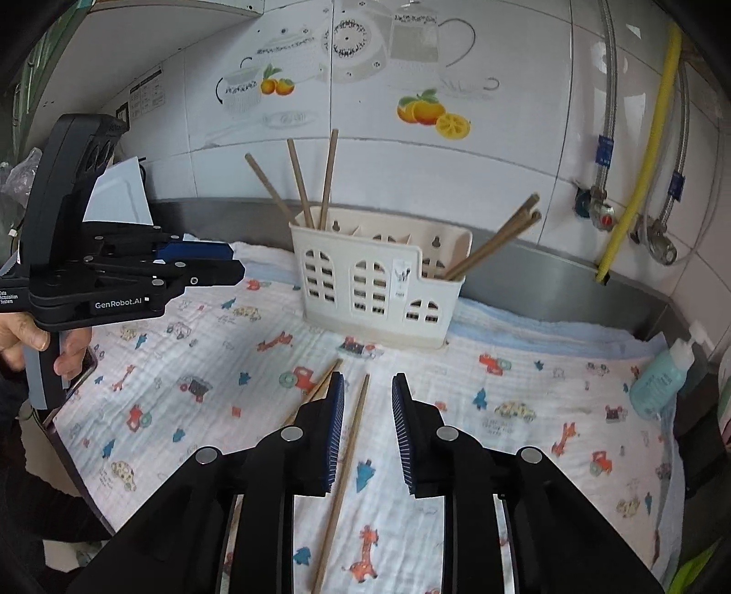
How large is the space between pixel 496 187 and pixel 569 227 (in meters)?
0.13

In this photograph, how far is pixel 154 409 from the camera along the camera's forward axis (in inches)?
9.96

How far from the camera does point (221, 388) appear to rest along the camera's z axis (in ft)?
0.95

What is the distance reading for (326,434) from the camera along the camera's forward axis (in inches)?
3.18

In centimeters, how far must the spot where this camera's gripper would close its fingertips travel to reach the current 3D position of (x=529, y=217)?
15.9

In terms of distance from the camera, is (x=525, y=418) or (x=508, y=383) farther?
(x=508, y=383)

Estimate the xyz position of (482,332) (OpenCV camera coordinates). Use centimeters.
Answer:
(16.6, 3.0, 37.2)

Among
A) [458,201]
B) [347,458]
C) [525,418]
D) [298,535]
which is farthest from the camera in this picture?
[458,201]

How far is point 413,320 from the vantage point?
31.9 cm

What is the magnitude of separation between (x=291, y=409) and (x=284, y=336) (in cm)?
11.0

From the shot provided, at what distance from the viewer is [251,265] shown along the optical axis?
1.564 feet

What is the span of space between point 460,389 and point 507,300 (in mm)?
185

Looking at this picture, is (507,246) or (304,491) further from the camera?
(507,246)

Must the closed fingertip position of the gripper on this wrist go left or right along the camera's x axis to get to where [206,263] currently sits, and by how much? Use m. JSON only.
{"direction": "left", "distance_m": 0.102}

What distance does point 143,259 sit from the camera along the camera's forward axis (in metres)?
0.15

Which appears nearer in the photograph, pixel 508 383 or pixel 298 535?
pixel 298 535

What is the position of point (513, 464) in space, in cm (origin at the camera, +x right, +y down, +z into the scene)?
(4.3, 4.5, 6.5)

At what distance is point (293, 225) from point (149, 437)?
0.30 m

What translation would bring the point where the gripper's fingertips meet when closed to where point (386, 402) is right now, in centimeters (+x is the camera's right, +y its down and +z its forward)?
(2.2, 6.1, 15.8)

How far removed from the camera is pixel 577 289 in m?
0.34

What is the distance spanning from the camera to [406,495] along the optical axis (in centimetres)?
21.1

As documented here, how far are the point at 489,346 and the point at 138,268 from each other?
38.1 cm

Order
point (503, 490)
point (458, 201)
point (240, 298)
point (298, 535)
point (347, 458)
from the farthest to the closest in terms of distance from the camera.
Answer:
point (240, 298) > point (458, 201) > point (347, 458) > point (298, 535) > point (503, 490)

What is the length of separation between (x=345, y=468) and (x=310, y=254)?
0.22m

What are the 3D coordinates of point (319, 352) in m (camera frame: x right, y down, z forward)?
(-0.056, 0.051, 0.339)

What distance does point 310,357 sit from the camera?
33.3cm

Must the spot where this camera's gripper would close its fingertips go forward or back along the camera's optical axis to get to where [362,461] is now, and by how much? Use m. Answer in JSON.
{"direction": "forward", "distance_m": 0.107}
